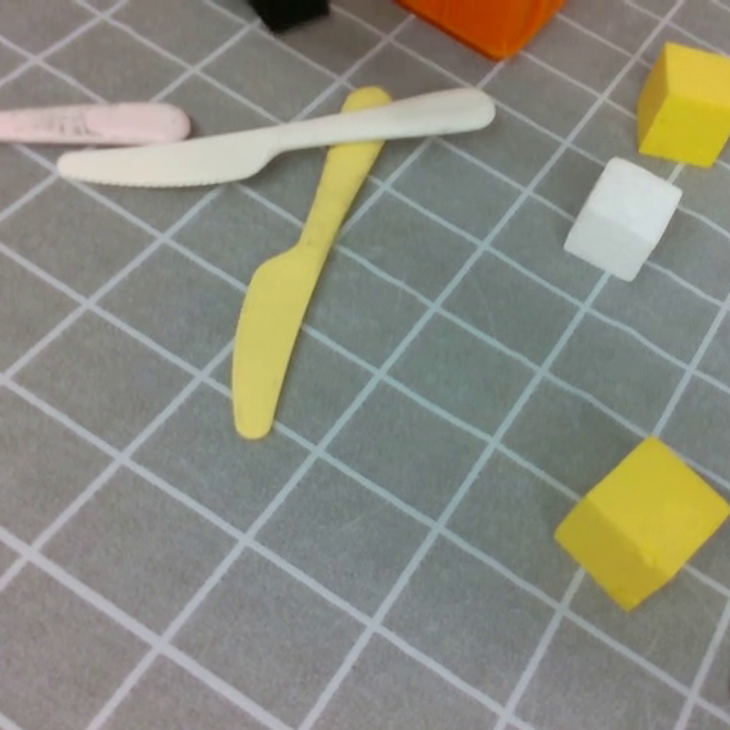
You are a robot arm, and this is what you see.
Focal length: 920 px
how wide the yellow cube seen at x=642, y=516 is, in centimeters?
4.8
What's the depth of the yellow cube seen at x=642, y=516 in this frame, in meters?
0.281
